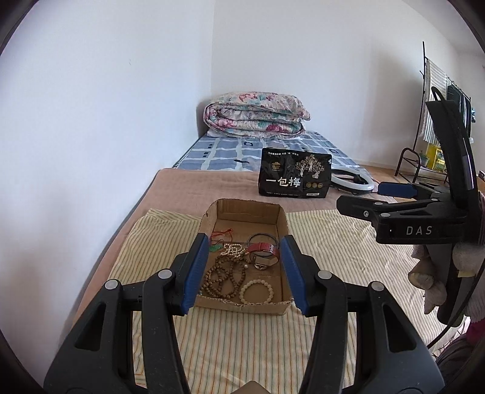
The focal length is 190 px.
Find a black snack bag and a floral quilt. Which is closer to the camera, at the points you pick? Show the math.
Black snack bag: at (297, 174), depth ≈ 57.4 cm
Floral quilt: at (248, 114), depth ≈ 120.6 cm
Comparison: 57.4 < 120.6
Closer to the camera: black snack bag
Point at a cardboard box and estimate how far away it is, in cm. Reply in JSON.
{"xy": [248, 218], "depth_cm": 47.1}
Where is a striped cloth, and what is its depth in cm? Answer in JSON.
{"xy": [226, 349], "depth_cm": 21.0}
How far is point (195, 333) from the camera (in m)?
0.229
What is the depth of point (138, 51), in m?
0.391
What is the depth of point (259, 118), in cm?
122.5
